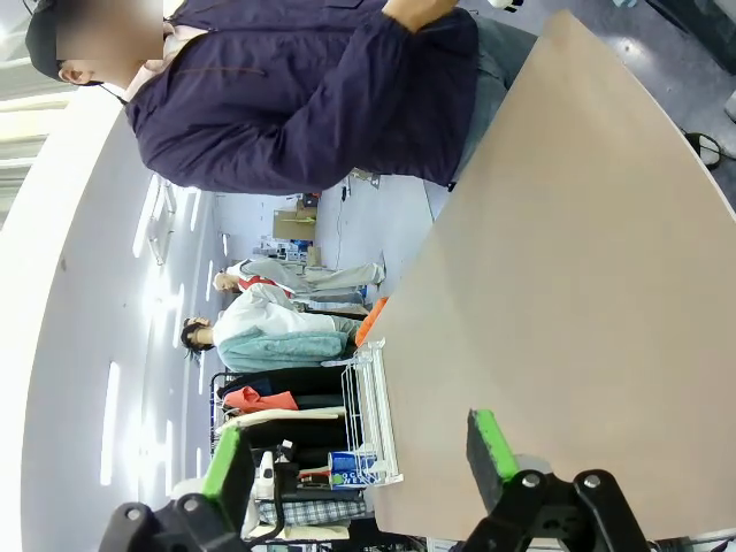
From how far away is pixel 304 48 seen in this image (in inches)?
23.51

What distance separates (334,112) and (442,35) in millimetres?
272

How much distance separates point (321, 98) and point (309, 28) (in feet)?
0.500

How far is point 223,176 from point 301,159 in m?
0.144

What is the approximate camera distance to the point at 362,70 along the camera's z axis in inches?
20.95

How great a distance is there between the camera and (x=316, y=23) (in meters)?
0.589

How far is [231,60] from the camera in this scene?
597mm

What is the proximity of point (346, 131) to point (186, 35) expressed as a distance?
0.368m

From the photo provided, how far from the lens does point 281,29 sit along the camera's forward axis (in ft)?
1.959

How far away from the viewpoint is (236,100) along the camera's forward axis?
24.29 inches

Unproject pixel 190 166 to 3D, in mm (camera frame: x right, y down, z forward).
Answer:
(-290, -208, 650)

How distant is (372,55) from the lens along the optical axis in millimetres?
521

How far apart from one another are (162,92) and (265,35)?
0.654ft

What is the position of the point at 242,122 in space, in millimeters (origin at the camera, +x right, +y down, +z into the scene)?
(-196, -273, 634)

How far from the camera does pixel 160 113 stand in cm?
61.9

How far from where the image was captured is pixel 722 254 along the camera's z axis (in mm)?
255

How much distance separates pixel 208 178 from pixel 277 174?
0.431 feet

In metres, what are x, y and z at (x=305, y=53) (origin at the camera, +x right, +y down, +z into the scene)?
(-0.091, -0.379, 0.599)
